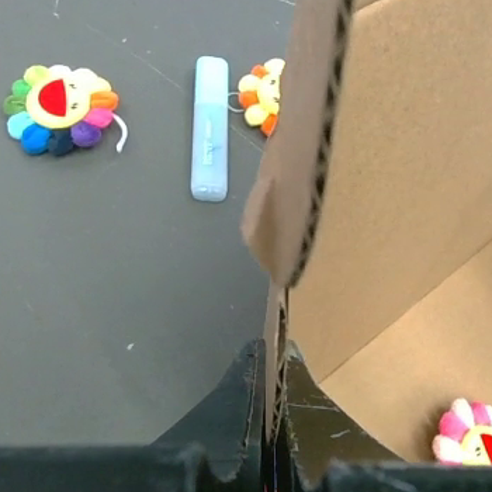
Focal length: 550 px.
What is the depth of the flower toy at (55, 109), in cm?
34.7
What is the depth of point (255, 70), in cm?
40.1
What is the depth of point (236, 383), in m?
0.110
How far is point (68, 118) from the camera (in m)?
0.345
